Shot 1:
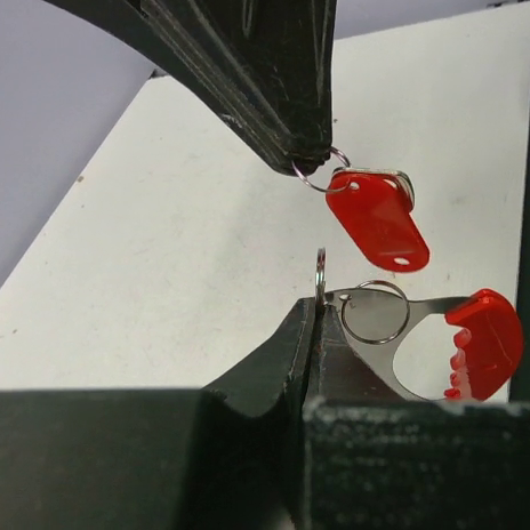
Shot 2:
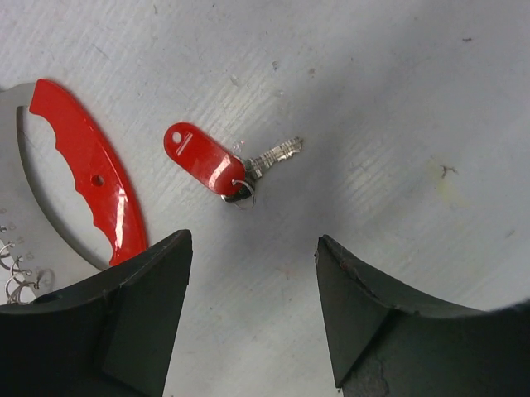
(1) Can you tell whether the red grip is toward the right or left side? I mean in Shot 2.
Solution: left
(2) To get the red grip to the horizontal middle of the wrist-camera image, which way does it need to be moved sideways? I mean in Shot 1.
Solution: left
